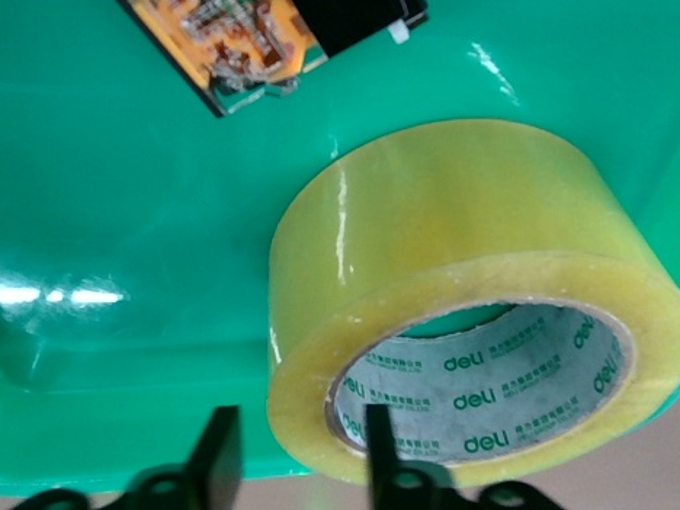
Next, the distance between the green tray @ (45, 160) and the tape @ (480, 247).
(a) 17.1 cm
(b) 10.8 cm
b
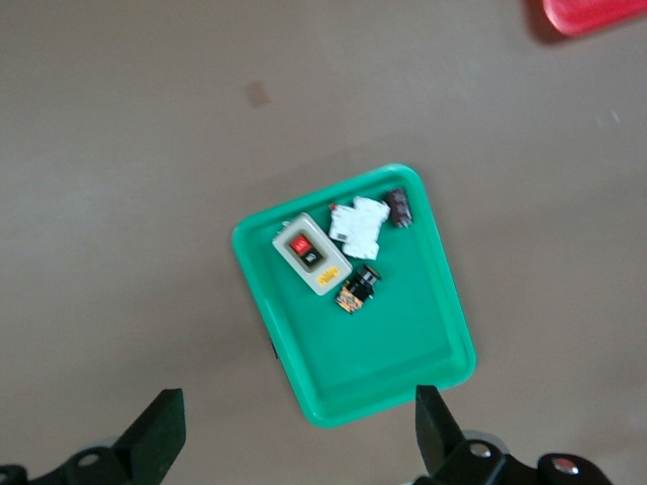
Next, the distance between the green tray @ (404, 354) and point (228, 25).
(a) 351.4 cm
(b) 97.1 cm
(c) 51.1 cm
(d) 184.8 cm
c
